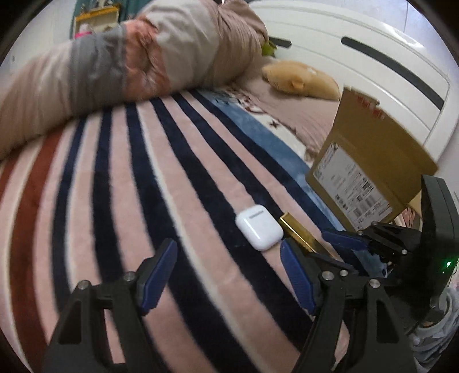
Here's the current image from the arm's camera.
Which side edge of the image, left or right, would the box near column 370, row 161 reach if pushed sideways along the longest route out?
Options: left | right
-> left
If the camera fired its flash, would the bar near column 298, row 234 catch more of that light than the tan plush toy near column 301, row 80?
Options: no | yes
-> yes
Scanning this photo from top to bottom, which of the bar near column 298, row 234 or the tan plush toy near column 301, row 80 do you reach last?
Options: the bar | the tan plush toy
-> the bar
